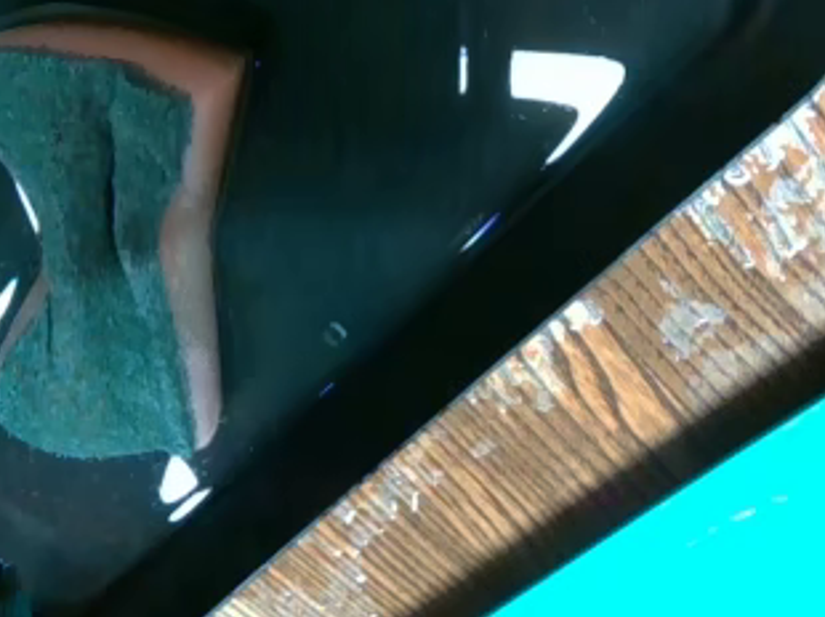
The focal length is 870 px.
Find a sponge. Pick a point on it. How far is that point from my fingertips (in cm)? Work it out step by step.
Where the fingertips would meet: pixel (442, 612), depth ≈ 9.5 cm
Sponge: pixel (102, 102), depth ≈ 16.1 cm
Ahead = object depth - fingertip depth = 16.1 - 9.5 = 6.6 cm
Right of the fingertips ≈ -6.4 cm
Down from the fingertips ≈ -7.2 cm
Straight-line distance = sqrt(ahead^2 + right^2 + down^2) = sqrt(6.6^2 + (-6.4)^2 + (-7.2)^2) = 11.7 cm
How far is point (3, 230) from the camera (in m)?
0.202
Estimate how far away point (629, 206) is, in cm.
18.6
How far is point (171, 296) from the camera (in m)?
0.183
